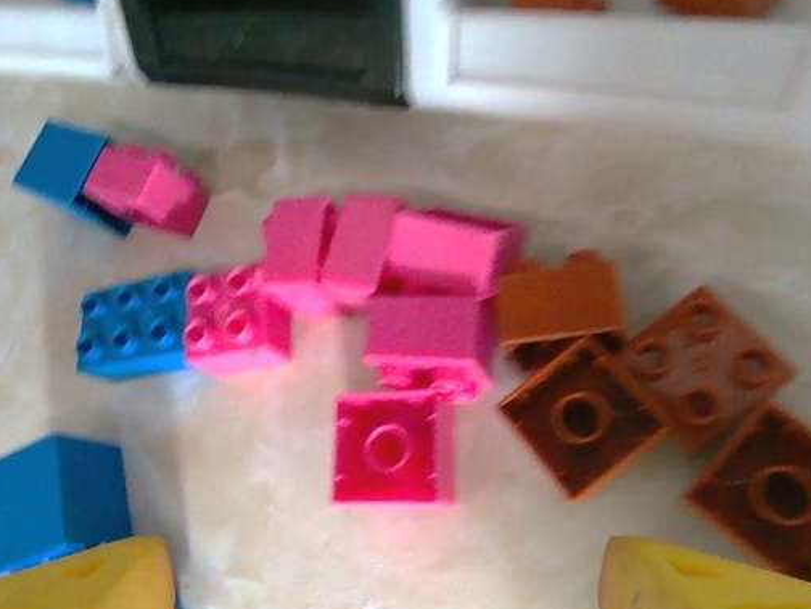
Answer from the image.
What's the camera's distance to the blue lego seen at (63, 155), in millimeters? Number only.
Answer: 251
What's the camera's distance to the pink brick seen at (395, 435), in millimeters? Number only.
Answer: 179
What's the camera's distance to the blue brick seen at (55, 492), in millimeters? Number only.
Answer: 202
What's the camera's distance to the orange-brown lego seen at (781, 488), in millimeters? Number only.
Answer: 145
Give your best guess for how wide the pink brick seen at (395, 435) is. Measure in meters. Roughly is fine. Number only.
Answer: 0.03
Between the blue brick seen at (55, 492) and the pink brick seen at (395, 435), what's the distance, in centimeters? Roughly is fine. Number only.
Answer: 11
